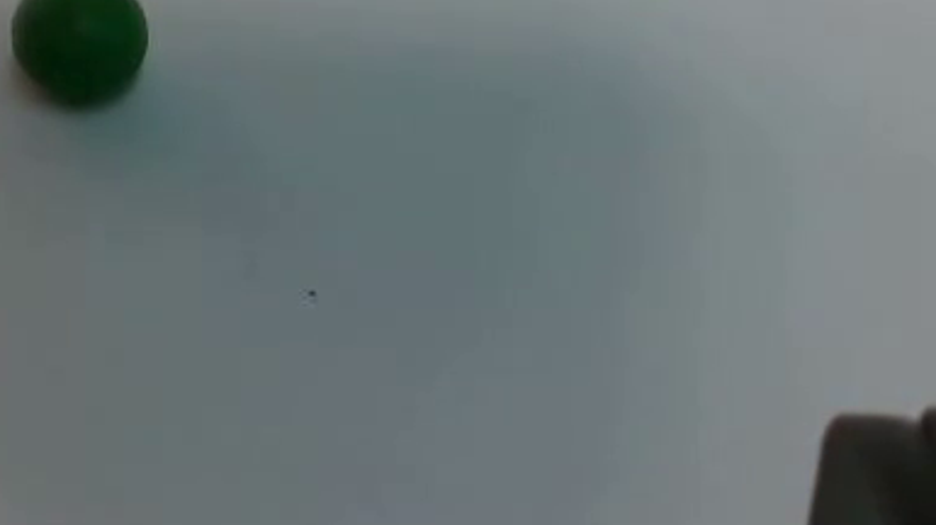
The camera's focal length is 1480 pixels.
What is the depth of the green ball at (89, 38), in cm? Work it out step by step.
Actual span ≈ 4.3 cm
Edge pixels: (13, 38), (147, 38)
Span in pixels = 147 - 13 = 134 px
Distance = focal length * actual span / span in pixels = 1480 * 4.3 / 134 = 47.5 cm
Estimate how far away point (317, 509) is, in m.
0.41
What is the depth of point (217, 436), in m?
0.43
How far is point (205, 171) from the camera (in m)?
0.49
